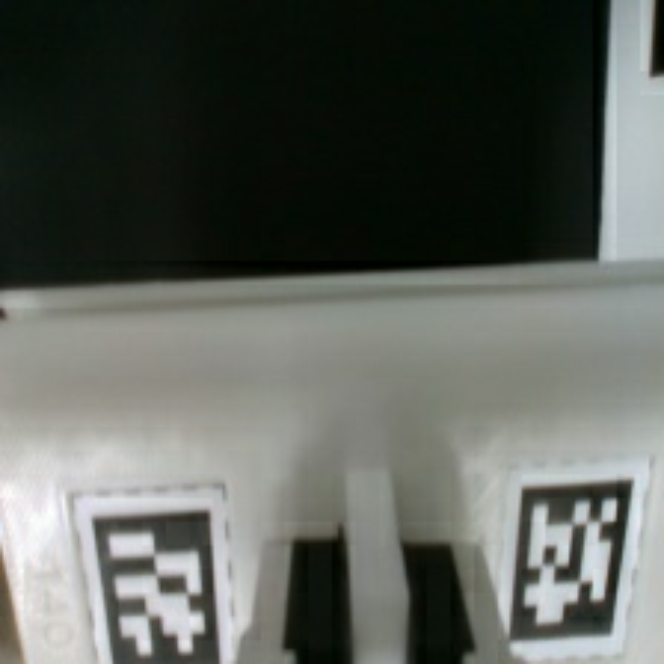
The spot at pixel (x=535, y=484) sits 0.081 m from the camera.
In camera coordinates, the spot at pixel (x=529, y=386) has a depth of 0.078 m.
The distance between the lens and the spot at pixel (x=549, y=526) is 0.083 m.
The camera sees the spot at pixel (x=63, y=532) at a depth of 0.081 m.
